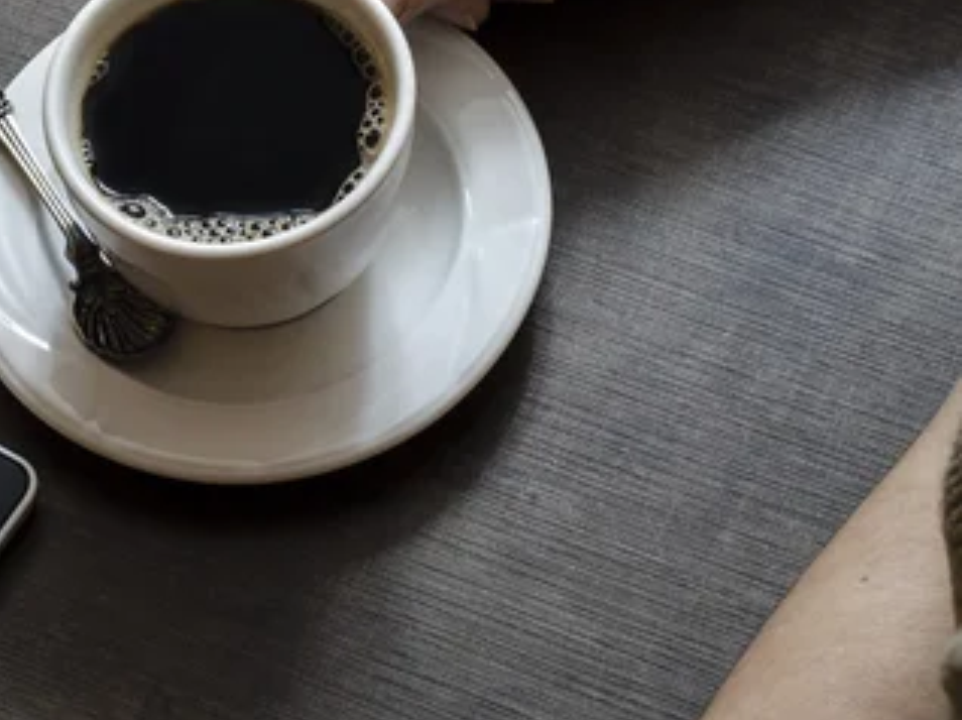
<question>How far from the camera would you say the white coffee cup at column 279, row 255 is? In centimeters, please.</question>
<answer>Approximately 70.2cm</answer>
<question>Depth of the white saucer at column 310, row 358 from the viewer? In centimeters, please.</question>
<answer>Approximately 74.6cm</answer>
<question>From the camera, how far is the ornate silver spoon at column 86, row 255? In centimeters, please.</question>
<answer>Approximately 75.5cm</answer>
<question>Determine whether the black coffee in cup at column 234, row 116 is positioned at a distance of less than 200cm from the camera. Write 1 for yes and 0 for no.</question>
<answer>1</answer>
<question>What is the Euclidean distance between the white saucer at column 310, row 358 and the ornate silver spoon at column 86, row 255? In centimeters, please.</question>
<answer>Approximately 6.1cm</answer>
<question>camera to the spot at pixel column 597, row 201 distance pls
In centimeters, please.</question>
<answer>Approximately 78.3cm</answer>
